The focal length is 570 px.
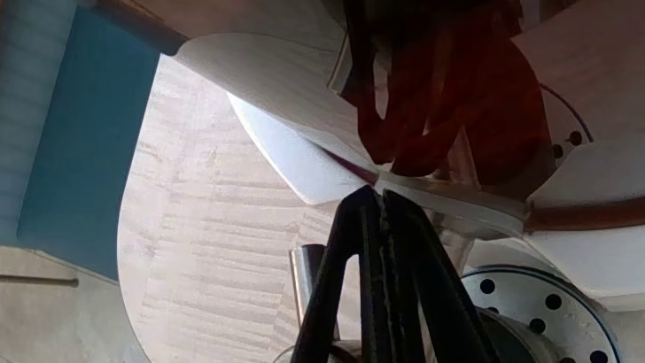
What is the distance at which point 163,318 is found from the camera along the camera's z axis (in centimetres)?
44.8

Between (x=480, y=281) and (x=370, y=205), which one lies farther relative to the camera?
(x=480, y=281)

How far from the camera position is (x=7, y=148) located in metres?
1.085

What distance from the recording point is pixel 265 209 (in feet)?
1.367

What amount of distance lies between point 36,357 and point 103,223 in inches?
36.24

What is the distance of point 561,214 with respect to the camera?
13.4 cm

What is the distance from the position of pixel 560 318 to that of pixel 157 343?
0.304 meters

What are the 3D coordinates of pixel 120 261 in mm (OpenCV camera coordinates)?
(-173, 69, 484)

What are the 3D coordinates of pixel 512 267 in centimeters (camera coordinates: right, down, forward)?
(10.7, 4.9, 31.9)

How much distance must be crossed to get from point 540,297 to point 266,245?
0.626 feet

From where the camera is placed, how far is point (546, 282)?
308 millimetres

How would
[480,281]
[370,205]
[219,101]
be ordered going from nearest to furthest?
[370,205], [480,281], [219,101]

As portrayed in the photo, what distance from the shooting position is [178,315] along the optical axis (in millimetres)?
440

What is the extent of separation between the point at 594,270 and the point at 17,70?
1.156m

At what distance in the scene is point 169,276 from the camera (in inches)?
17.78

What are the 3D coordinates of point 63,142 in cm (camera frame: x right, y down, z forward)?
(-49.5, -7.2, 110.0)

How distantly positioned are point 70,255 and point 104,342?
59.6 centimetres

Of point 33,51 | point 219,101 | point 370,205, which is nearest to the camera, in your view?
point 370,205

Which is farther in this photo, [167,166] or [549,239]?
[167,166]

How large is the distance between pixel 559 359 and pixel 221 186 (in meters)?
0.266

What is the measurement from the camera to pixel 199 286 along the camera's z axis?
435mm

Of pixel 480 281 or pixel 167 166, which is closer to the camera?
pixel 480 281

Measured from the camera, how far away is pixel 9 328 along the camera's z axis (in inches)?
68.63
